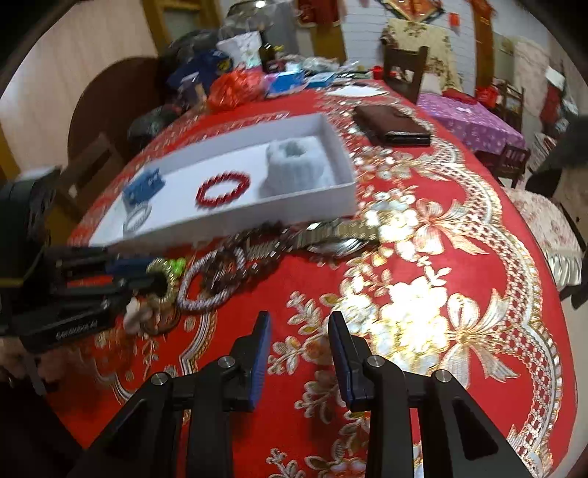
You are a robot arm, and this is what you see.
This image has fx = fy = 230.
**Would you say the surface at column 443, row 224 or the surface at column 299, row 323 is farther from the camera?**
the surface at column 443, row 224

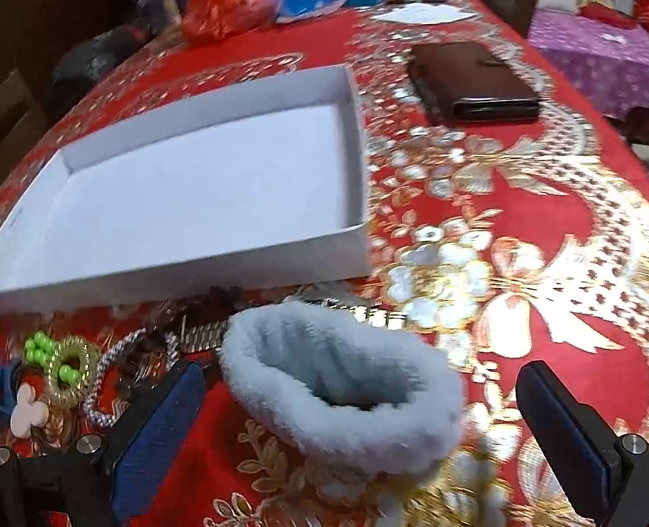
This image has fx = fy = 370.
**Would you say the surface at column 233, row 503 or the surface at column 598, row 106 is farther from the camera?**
the surface at column 598, row 106

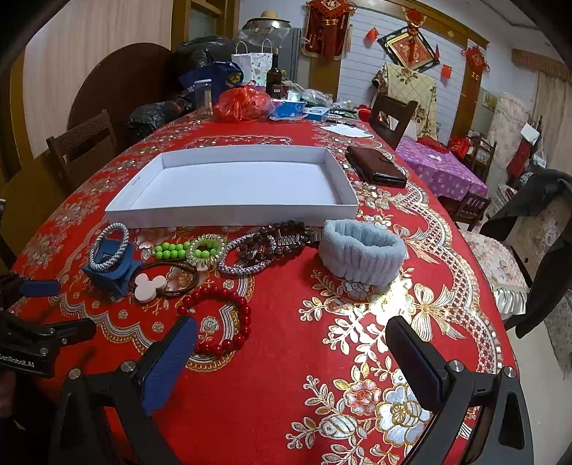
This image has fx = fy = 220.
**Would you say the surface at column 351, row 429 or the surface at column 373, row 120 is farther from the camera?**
the surface at column 373, row 120

